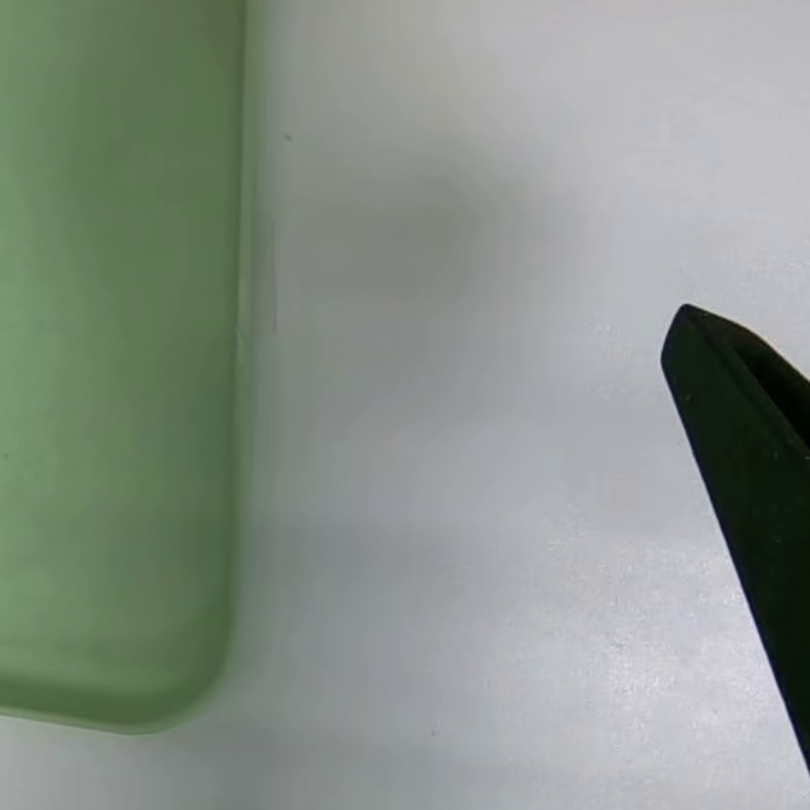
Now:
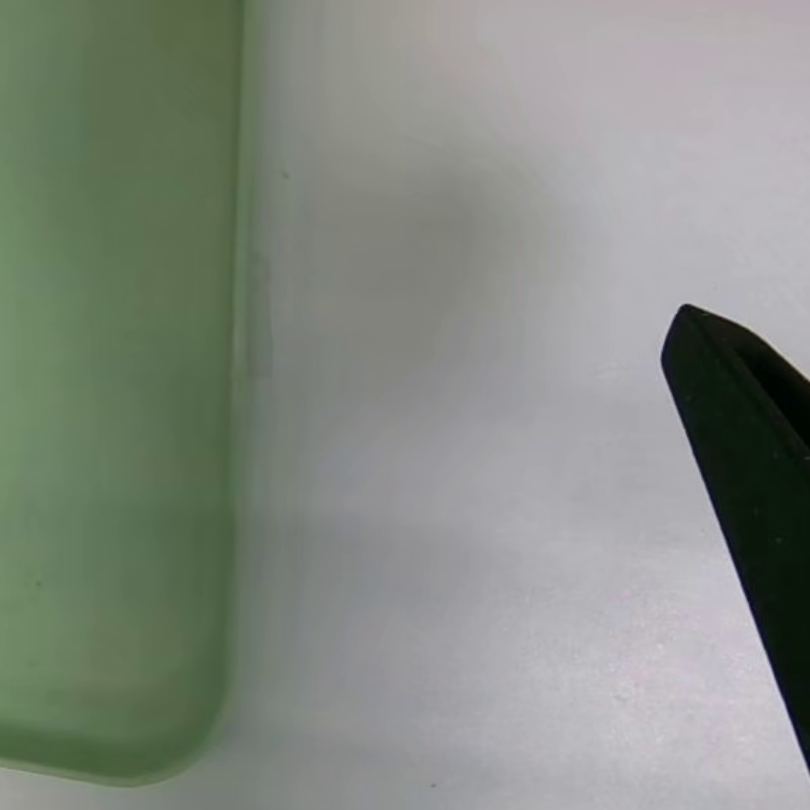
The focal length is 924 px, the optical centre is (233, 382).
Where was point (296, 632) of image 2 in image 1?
[300, 583]
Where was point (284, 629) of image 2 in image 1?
[289, 580]
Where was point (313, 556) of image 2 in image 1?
[316, 508]
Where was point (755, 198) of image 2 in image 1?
[745, 154]
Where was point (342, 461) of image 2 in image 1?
[345, 415]
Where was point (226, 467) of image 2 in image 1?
[232, 422]
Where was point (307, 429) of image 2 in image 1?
[310, 384]
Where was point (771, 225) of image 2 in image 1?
[761, 180]
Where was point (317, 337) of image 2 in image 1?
[320, 294]
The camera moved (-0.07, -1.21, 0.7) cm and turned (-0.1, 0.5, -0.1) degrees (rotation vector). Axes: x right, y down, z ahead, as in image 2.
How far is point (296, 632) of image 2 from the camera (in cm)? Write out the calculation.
Same point in image 1: (300, 583)
Lens distortion: small
Without the rotation = (300, 583) rotated by (0.1, -0.5, 0.1) degrees = (292, 581)
Parallax in y = 581 − 632 = -51 px
Pixels from centre = 581 − 382 = 199 px
Depth = (focal length × move down − pixels from centre × move ahead) / parallax = (924 × (-1.21) − 199 × 0.7) / (-51) = (-1118.04 − 139.3) / (-51) = -1257.34 / (-51) = 24.7 cm
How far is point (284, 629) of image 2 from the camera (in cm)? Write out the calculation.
Same point in image 1: (289, 580)
Lens distortion: small
Without the rotation = (289, 580) rotated by (0.1, -0.5, 0.1) degrees = (281, 578)
Parallax in y = 578 − 629 = -51 px
Pixels from centre = 578 − 382 = 196 px
Depth = (focal length × move down − pixels from centre × move ahead) / parallax = (924 × (-1.21) − 196 × 0.7) / (-51) = (-1118.04 − 137.2) / (-51) = -1255.24 / (-51) = 24.6 cm
